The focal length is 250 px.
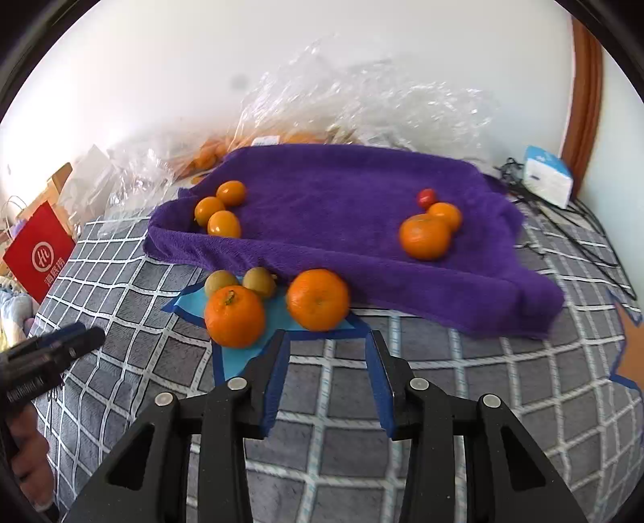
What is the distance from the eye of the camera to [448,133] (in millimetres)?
317

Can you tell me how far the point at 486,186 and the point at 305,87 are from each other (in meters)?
0.318

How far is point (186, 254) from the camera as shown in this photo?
200mm

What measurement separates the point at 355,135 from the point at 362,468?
36.8 cm

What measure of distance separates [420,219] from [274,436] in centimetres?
18.3

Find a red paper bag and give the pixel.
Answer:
[40, 250]

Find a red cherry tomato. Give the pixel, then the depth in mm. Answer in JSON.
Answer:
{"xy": [425, 197], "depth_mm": 227}

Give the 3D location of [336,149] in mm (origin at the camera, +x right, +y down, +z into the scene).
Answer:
(12, -163, 297)

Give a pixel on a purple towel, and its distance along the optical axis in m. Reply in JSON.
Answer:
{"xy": [342, 225], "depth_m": 0.229}

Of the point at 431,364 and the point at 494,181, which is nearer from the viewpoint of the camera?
the point at 431,364

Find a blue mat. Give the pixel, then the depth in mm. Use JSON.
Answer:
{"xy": [241, 354], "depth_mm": 155}

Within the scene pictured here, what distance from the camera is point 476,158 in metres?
0.317

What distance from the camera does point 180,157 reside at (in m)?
0.309

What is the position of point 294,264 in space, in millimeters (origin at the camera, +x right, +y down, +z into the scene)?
(-22, -6, 168)

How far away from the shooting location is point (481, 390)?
0.122 m

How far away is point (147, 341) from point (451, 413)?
0.684ft

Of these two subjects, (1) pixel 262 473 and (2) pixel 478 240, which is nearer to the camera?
(1) pixel 262 473

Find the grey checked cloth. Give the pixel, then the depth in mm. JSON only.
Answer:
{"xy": [483, 382], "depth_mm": 125}

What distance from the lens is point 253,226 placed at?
239 millimetres

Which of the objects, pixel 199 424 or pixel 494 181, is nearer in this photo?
pixel 199 424

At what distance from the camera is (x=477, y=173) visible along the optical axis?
0.778 feet

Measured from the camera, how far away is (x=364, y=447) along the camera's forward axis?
0.110 m
